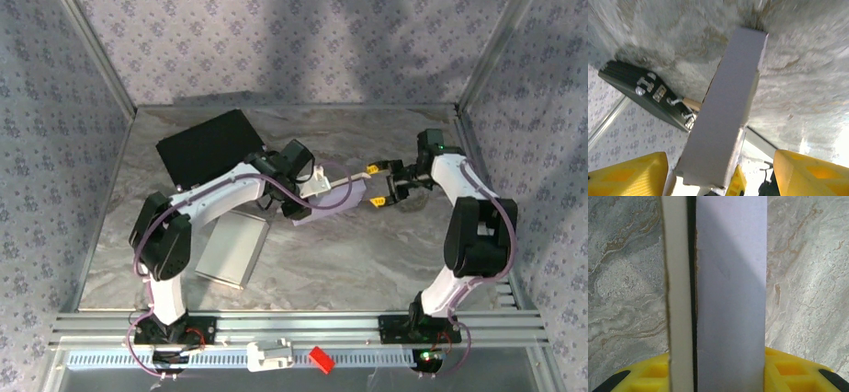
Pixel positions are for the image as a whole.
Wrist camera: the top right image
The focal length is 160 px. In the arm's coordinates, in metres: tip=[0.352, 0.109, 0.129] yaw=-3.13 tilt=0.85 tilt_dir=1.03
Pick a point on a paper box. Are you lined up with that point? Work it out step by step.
Paper box: pixel (725, 118)
Where the gripper would land, going straight down: (788, 32)
Error right in the picture ≈ -0.012 m
Error up in the picture ≈ -0.013 m
Picture right, in the arm's axes = (cos(yaw), sin(yaw)) = (cos(-3.13), sin(-3.13)) = (-1.000, -0.012)
Picture up, in the arm's axes = (-sin(yaw), cos(yaw)) = (0.012, -1.000)
Move = error right × picture right + error up × picture up = -0.012 × (-1.000, -0.012) + (-0.013) × (0.012, -1.000) = (0.012, 0.013) m
New position = tip + move = (0.352, 0.109) + (0.012, 0.013) = (0.364, 0.122) m
Length of the move = √(0.012² + 0.013²) = 0.018 m
Lined up (within 0.02 m)? 0.018 < 0.02, so yes
